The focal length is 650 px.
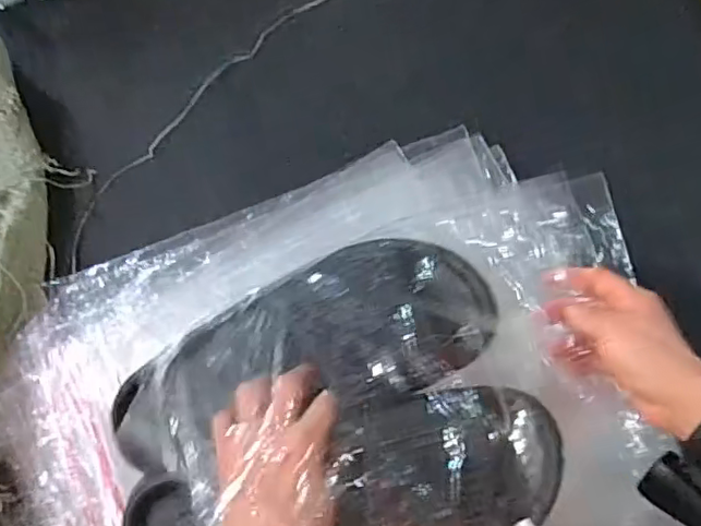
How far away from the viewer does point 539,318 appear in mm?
472

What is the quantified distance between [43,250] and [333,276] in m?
0.25

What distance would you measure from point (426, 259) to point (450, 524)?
175mm

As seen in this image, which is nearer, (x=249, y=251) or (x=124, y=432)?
(x=124, y=432)

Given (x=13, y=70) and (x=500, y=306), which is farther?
(x=13, y=70)

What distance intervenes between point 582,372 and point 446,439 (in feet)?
0.46

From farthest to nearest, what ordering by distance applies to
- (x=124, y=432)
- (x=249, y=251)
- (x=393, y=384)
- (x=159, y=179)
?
(x=159, y=179) > (x=249, y=251) > (x=124, y=432) > (x=393, y=384)

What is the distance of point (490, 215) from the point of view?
0.51 m

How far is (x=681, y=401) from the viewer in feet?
1.27

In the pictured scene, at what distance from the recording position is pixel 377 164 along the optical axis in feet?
1.78

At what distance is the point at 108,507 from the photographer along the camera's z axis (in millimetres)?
460

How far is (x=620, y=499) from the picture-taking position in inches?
18.51

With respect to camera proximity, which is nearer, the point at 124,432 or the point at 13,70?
the point at 124,432

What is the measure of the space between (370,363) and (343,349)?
0.061 ft

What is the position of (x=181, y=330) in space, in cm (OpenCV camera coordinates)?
(-12.6, 5.0, 47.9)

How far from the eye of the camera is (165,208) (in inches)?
22.86

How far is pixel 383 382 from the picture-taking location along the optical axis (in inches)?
15.77

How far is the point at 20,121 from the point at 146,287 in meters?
0.20

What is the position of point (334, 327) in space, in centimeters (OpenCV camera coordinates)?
(-1.1, 4.2, 41.9)

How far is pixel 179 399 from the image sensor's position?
41.0cm

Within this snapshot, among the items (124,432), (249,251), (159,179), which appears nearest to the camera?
(124,432)

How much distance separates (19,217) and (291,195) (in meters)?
0.22

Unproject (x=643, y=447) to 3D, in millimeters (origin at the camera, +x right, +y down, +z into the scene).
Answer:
(204, 129, 466)
